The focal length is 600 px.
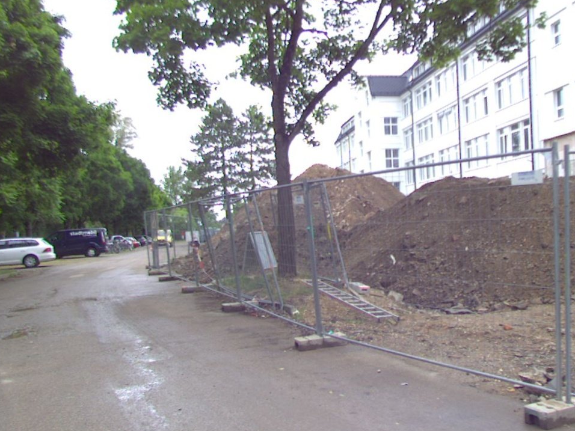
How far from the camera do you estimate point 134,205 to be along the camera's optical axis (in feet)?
264

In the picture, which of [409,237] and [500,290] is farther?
[409,237]

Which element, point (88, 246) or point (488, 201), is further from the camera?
point (88, 246)

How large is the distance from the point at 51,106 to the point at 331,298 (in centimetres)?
1536

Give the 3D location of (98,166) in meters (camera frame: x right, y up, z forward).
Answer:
(-17.31, 4.42, 57.70)

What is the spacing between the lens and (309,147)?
664 inches

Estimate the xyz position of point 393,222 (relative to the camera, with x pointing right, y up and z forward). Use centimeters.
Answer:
(268, -16, 1495)

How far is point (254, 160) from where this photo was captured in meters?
75.3

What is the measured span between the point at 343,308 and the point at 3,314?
6.47m

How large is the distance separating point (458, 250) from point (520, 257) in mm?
1398

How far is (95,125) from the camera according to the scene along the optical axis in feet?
75.3

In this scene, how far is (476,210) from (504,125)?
38143 mm

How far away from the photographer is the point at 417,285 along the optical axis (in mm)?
11301

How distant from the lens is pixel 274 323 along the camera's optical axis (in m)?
9.04

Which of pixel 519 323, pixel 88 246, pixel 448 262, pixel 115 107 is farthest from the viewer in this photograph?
pixel 88 246

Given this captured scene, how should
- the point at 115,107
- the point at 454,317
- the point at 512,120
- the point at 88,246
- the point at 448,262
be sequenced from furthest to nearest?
the point at 512,120
the point at 88,246
the point at 115,107
the point at 448,262
the point at 454,317

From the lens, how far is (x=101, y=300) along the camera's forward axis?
13.3 meters

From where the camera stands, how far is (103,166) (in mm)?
57861

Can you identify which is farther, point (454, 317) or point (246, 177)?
point (246, 177)

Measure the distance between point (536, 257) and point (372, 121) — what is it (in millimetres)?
64367

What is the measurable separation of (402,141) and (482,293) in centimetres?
6520

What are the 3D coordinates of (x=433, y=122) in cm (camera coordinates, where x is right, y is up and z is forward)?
(1564, 953, 6280)

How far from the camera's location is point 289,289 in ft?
35.9
